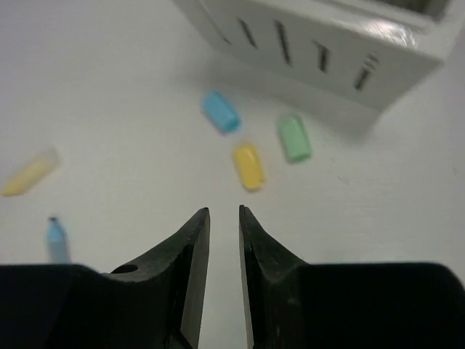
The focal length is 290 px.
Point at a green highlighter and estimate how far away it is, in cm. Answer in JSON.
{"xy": [293, 134], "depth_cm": 29.7}
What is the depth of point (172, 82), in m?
0.339
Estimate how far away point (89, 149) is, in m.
0.368
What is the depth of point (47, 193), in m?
0.384
